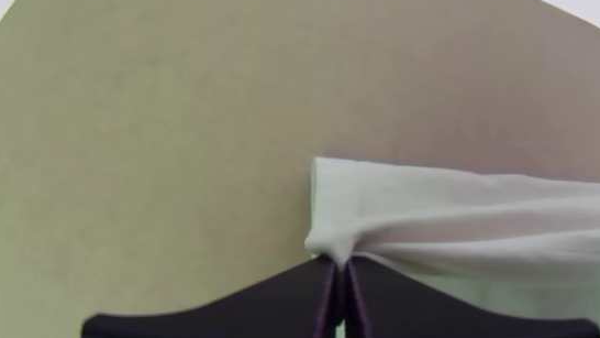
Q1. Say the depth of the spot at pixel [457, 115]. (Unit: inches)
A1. 9.4 in

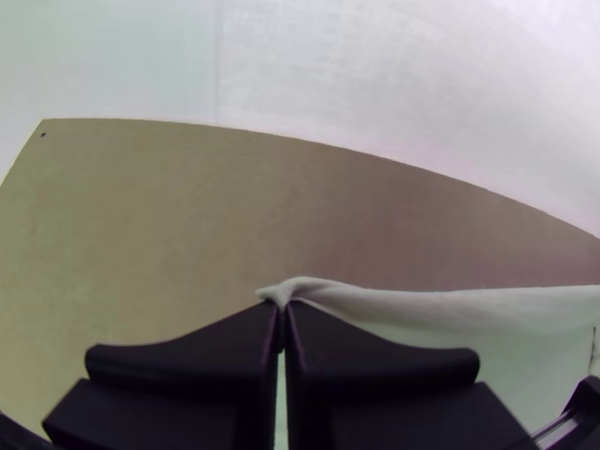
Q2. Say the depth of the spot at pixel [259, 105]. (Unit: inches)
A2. 9.8 in

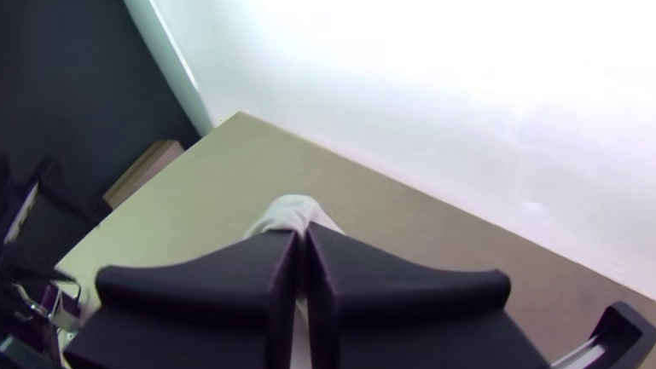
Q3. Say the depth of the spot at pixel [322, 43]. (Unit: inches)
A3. 16.2 in

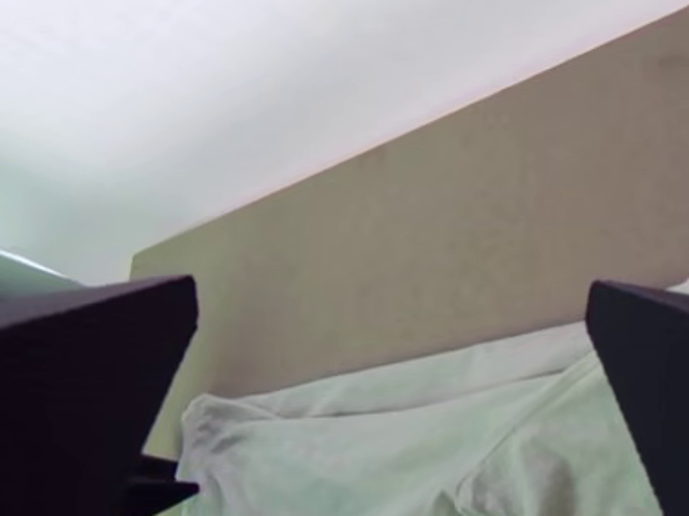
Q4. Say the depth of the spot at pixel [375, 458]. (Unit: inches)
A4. 19.1 in

